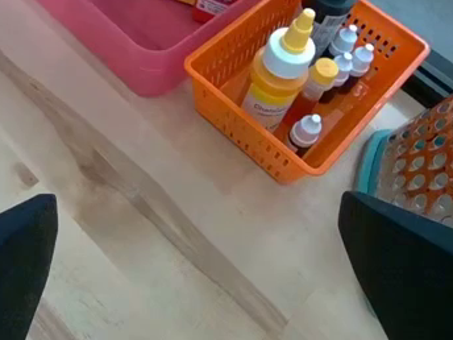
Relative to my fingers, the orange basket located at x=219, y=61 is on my right.
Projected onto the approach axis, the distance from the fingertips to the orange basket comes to 217 mm.
